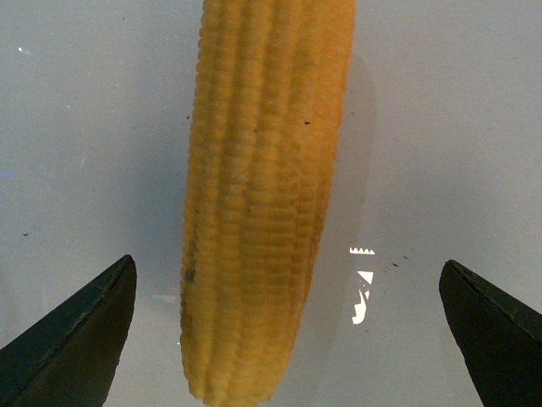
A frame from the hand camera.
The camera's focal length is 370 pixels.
Question: Could you estimate how far the corn at pixel column 278, row 19 is from the fingertips of the gripper (m)? Reply in plain English.
Answer: The straight-line distance between the gripper tips and the corn at pixel column 278, row 19 is 0.067m.

